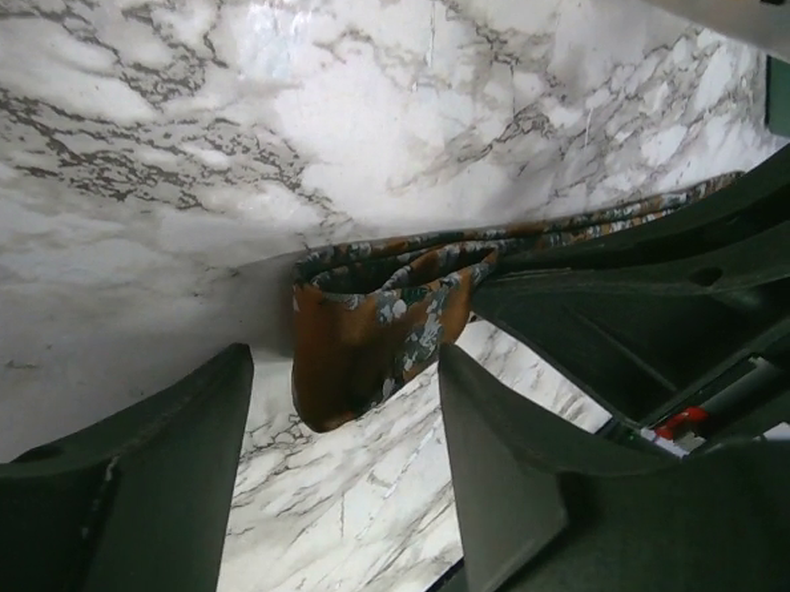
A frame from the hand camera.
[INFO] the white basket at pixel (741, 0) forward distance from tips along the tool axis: 0.112 meters
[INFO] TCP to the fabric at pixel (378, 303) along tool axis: 0.012 meters
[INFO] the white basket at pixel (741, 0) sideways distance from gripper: right by 0.138 meters
